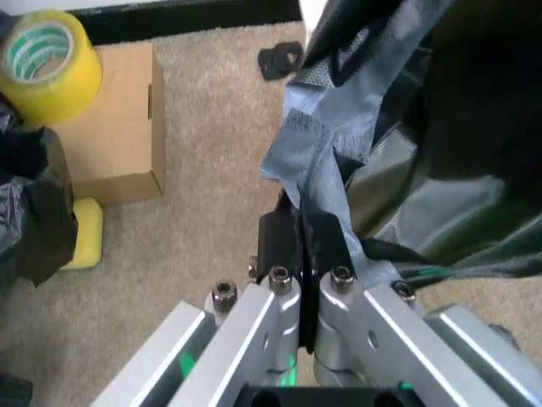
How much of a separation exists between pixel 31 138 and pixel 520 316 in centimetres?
63.1

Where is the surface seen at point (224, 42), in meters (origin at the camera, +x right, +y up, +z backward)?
(-0.088, 0.234, -0.518)

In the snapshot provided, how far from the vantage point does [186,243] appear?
386 mm

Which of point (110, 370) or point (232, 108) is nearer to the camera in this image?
point (110, 370)

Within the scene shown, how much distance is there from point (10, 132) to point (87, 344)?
0.199m

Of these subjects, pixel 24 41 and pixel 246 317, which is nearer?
pixel 246 317

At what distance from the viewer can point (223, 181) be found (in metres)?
0.422

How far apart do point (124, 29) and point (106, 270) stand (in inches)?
12.95

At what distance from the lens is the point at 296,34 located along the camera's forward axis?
53.6cm

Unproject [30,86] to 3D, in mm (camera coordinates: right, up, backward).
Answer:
(-304, 113, -339)

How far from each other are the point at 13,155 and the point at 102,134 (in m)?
0.108

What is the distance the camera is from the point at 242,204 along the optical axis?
41.0 cm

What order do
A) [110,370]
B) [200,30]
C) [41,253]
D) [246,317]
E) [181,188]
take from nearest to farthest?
1. [246,317]
2. [41,253]
3. [110,370]
4. [181,188]
5. [200,30]

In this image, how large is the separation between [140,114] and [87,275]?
0.179 m

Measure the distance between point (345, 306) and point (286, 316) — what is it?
0.061 feet

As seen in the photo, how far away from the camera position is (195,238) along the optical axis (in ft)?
1.276

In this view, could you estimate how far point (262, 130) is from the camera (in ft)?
1.501

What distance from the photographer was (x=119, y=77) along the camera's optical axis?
0.406 meters

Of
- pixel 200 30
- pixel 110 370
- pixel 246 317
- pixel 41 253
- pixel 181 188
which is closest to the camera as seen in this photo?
pixel 246 317

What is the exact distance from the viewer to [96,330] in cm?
34.0

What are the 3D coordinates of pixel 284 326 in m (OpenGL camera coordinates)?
(0.005, -0.029, -0.089)

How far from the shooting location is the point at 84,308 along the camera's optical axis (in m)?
0.348

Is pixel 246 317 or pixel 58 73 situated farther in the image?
pixel 58 73
